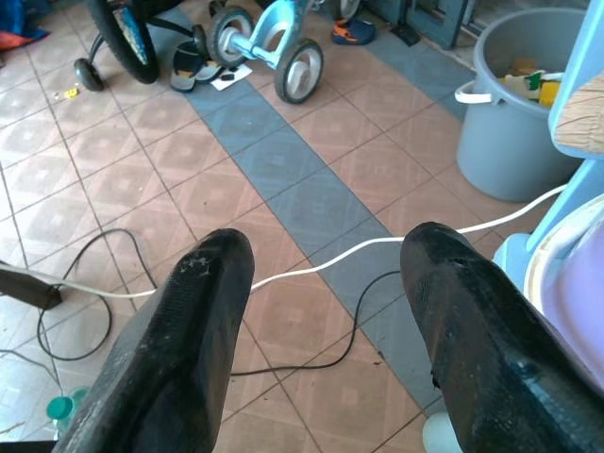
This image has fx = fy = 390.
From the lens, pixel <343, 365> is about 78.1cm away.
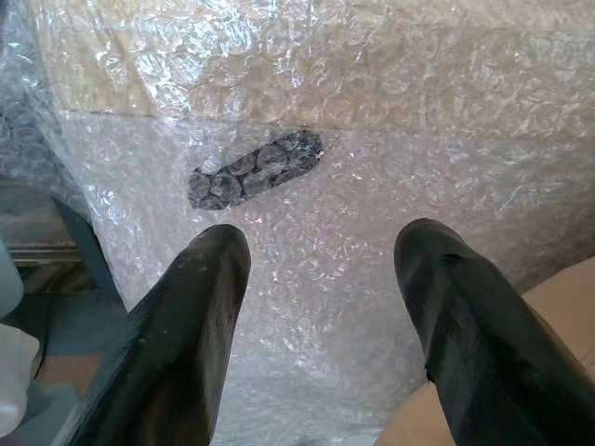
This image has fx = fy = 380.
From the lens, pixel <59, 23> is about 13.2cm away.
